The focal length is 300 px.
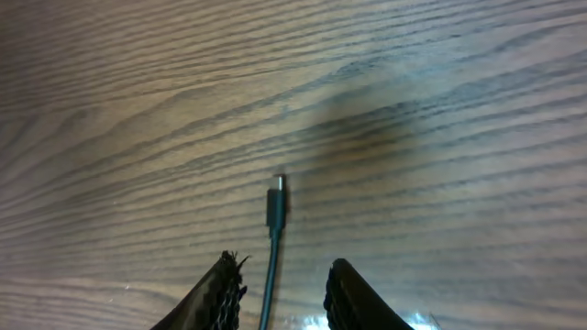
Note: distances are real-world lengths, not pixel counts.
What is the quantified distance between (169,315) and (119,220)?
162mm

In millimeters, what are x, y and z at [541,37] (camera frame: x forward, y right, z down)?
(125, 106, -53)

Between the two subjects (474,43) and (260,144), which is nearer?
(474,43)

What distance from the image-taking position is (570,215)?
5.05 inches

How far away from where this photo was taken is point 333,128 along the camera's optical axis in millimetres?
152

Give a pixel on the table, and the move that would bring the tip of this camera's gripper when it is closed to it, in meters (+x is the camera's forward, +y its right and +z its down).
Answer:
[440,109], offset (0.043, 0.070, -0.060)

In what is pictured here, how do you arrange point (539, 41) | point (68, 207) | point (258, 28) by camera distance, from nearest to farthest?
point (539, 41), point (258, 28), point (68, 207)

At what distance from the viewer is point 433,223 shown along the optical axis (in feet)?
0.472

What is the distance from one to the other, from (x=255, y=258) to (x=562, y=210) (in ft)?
0.491

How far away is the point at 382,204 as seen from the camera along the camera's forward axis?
0.150m

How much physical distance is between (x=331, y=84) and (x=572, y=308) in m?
0.149

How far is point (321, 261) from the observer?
0.162 m

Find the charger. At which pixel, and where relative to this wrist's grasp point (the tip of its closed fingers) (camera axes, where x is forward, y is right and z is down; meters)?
(271, 261), offset (0.071, -0.010, 0.020)

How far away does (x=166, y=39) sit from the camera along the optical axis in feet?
0.571

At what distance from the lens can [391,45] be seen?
0.462 ft

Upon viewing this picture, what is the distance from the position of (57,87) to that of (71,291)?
147 mm

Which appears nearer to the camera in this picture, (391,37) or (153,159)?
(391,37)

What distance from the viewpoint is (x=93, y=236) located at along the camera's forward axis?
0.673 feet

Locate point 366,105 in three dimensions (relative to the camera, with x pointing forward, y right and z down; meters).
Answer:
(0.147, 0.037, -0.028)
